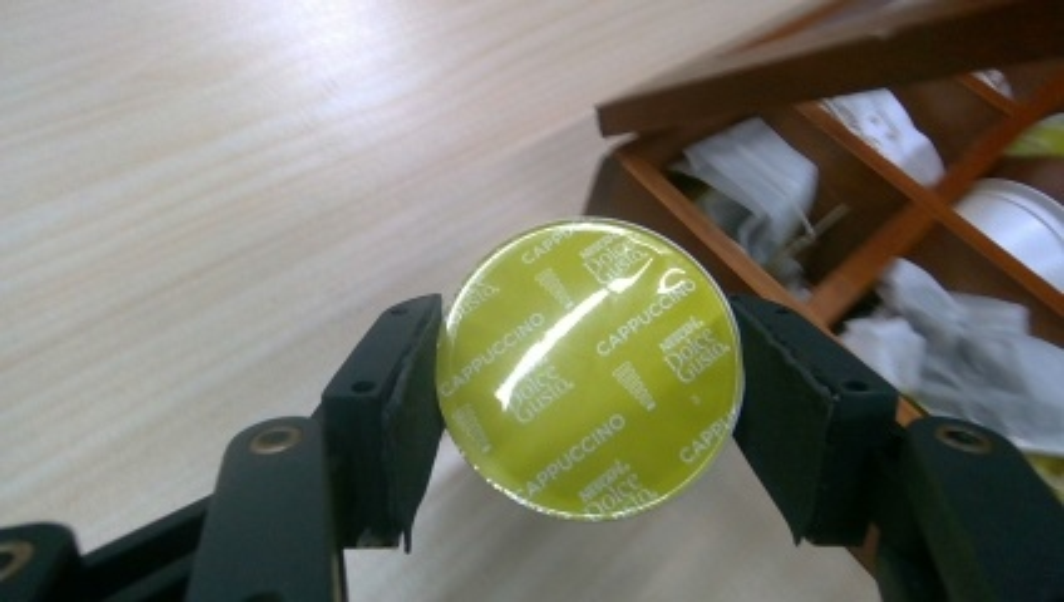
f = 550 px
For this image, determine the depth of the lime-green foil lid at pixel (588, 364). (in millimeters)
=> I'd say 80 mm.
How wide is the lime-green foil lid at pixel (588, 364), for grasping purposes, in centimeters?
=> Around 4.5 cm, I'd say.
